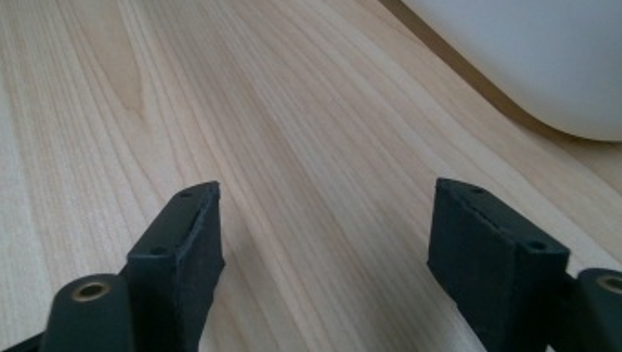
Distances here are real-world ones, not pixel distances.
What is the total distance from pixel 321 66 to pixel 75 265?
10.3cm

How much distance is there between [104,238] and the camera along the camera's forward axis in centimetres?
10.9

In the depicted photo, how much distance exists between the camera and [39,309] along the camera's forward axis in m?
0.098

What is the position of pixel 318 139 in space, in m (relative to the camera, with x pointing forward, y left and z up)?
(0.129, -0.002, 0.012)

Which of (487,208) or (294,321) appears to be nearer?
(487,208)

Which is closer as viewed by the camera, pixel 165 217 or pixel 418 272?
pixel 165 217

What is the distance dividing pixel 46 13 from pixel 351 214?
0.496 feet

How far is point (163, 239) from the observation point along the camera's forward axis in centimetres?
6.4

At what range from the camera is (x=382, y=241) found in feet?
0.364

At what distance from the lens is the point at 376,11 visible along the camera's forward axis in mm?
164

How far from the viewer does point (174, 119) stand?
13.2 centimetres

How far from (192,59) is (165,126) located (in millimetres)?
32

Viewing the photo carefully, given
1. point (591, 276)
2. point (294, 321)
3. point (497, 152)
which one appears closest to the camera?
point (591, 276)

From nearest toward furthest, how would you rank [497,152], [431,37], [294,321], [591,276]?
[591,276], [294,321], [497,152], [431,37]

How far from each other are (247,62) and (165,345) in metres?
0.109

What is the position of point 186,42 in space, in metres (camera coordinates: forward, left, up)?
(0.151, 0.048, 0.051)

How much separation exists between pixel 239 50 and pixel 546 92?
0.103 m

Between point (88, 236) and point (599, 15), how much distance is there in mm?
142

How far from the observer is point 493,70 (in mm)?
130

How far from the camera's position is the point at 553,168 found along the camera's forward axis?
0.125m

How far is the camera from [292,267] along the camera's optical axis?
106 millimetres

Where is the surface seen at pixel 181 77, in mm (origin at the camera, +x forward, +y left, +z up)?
(142, 47, 36)

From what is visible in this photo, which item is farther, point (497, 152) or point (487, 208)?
point (497, 152)
